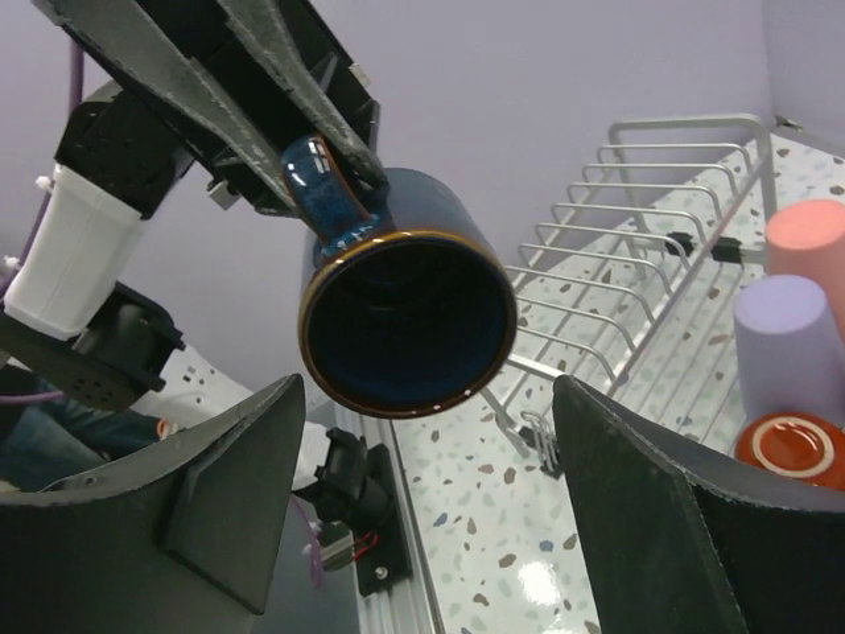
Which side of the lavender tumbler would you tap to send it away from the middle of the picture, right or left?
left

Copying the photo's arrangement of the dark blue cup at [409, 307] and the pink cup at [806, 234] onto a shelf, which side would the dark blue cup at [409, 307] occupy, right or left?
left

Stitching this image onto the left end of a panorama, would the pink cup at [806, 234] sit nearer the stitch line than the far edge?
yes

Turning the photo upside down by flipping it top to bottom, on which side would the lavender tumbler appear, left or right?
right

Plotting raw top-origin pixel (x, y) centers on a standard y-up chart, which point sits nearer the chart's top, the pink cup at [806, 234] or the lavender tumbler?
the lavender tumbler

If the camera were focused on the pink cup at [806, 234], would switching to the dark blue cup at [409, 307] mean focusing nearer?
yes

